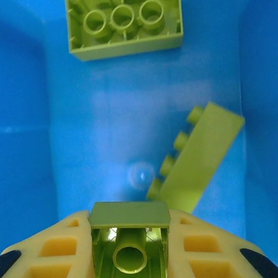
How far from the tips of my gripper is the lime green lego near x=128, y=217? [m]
about 0.014 metres
